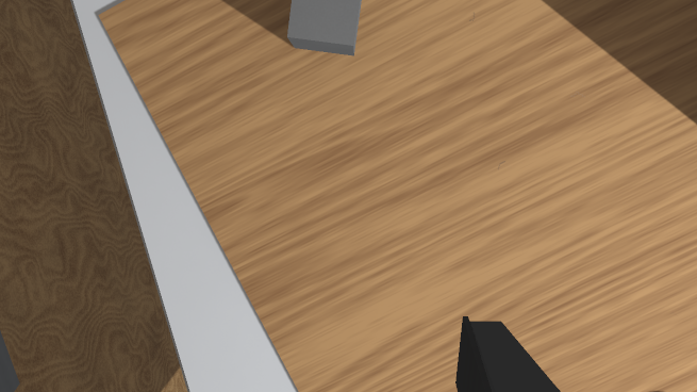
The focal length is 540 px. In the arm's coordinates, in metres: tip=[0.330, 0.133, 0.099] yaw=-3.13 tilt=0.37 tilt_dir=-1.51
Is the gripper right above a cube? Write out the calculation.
Cube: at (324, 12)
Going straight down, the gripper lands at: (315, 205)
Offset right in the picture ~ 0.006 m
Offset up in the picture ~ 0.082 m
Picture right, in the arm's axes = (cos(yaw), sin(yaw)) = (cos(-3.13), sin(-3.13)) = (-1.000, -0.012)
Picture up, in the arm's axes = (-sin(yaw), cos(yaw)) = (0.012, -1.000)
Move = offset right * picture right + offset up * picture up = 0.006 * (-1.000, -0.012) + 0.082 * (0.012, -1.000) = (-0.005, -0.082) m
Target = tip + move = (0.330, 0.133) + (-0.005, -0.082) = (0.325, 0.051) m
Length of the move = sqrt((-0.005)**2 + (-0.082)**2) = 0.082 m
Lined up (within 0.02 m)? 0.082 >= 0.02, so no
